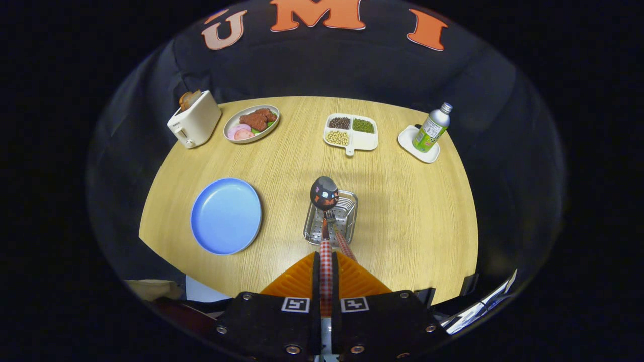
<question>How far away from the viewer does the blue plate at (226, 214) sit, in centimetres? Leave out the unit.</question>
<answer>33.3</answer>
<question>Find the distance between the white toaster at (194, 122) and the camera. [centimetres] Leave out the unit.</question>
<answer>35.0</answer>
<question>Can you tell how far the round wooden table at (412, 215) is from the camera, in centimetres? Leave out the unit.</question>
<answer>33.5</answer>
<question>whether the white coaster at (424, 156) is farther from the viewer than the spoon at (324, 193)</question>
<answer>Yes</answer>
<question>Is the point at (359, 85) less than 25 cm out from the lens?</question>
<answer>No</answer>
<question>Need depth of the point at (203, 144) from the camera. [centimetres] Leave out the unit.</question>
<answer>44.8</answer>
